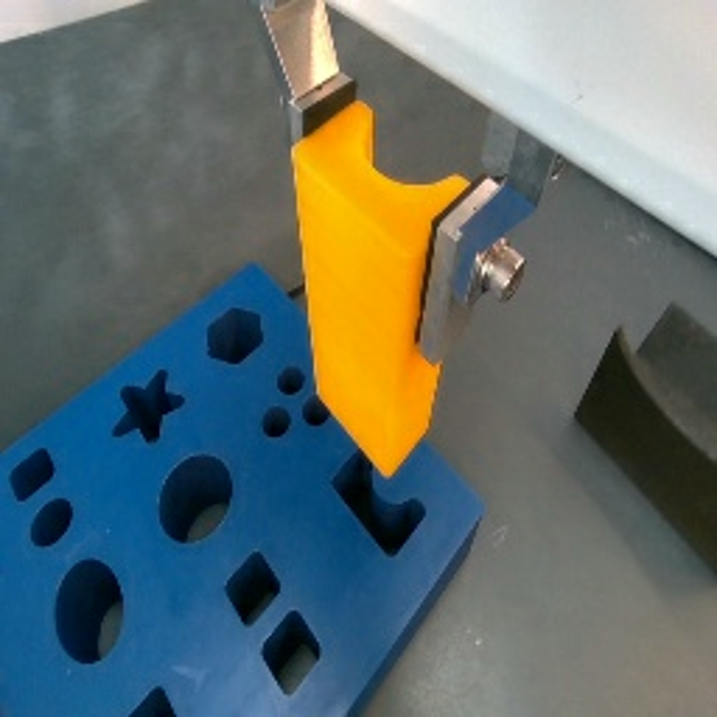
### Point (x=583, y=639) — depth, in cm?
Around 26.3 cm.

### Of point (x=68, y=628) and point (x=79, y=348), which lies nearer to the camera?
Point (x=68, y=628).

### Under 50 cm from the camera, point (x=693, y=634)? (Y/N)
Y.

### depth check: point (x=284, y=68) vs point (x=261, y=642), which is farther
Point (x=261, y=642).

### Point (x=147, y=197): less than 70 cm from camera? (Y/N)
Y.

